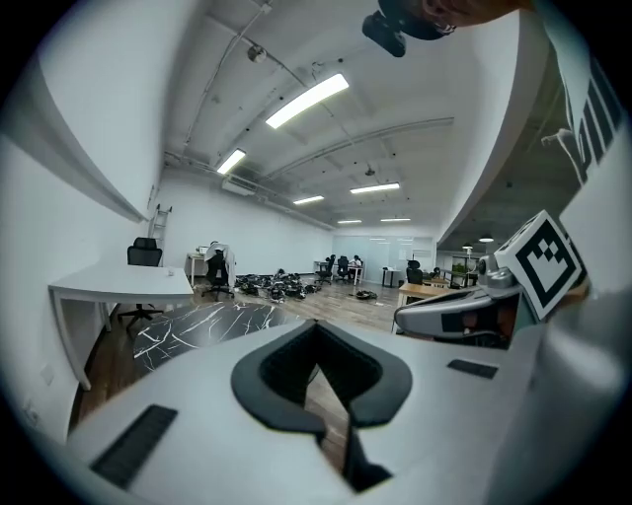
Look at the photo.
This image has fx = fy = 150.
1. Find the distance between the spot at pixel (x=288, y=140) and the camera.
It's 8.8 ft away.
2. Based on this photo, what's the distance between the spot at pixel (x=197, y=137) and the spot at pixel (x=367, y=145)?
12.0 ft or so.
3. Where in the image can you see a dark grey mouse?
There isn't a dark grey mouse in this view.
